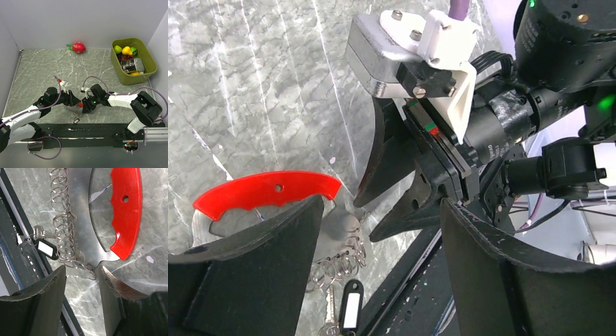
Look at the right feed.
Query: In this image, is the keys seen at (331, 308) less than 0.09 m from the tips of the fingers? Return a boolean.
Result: False
